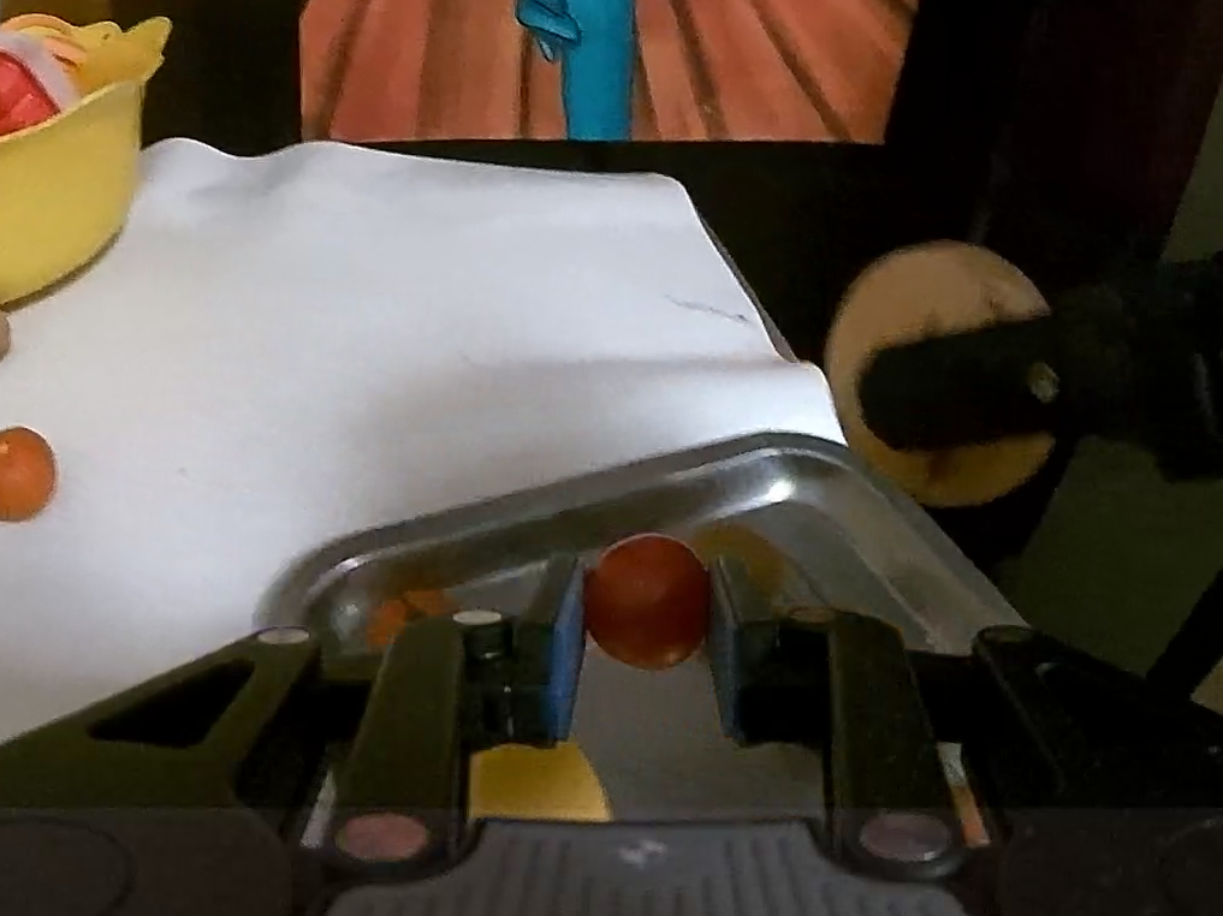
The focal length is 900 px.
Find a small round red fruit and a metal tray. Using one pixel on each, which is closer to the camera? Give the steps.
Small round red fruit: pixel (649, 600), depth ≈ 13.5 cm
Metal tray: pixel (794, 474), depth ≈ 30.4 cm
Comparison: 13.5 < 30.4
Answer: small round red fruit
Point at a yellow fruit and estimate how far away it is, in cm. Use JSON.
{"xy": [544, 786], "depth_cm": 16.4}
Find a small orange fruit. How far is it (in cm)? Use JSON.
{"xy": [15, 474], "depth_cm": 24.3}
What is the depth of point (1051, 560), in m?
0.885
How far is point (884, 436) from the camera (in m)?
0.144
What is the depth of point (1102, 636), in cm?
79.8
